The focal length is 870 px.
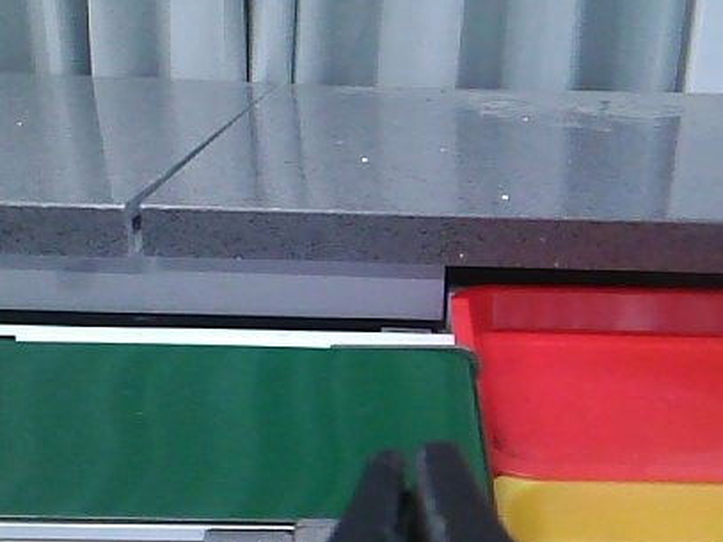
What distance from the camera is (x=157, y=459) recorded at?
37.0 cm

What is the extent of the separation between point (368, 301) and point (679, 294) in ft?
0.75

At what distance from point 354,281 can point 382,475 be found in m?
0.55

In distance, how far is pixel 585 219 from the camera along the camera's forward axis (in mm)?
603

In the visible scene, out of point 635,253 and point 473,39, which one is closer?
point 635,253

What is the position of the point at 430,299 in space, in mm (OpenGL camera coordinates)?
(52, -21, -653)

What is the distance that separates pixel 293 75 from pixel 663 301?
77.0cm

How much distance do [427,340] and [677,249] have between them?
189 mm

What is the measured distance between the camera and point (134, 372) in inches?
17.42

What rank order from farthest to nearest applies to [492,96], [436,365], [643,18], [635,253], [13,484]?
[643,18] > [492,96] > [635,253] > [436,365] > [13,484]

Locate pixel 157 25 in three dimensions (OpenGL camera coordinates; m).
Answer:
(-0.293, 0.353, -1.286)

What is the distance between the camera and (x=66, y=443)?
1.253 feet

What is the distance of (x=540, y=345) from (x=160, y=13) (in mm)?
880

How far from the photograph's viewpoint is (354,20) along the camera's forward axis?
125.9 cm

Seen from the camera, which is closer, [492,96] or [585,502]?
[585,502]

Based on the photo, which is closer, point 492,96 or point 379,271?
point 379,271

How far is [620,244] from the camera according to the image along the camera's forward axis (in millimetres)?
607

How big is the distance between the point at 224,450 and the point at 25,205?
0.33m

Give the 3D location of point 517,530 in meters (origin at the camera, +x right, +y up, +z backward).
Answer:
(0.074, -0.123, -0.414)

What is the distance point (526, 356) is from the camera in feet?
2.00

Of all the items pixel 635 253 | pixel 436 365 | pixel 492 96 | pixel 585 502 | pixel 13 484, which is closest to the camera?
pixel 13 484

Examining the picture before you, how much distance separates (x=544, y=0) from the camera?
1207 millimetres

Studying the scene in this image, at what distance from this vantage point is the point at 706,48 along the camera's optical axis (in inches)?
46.17
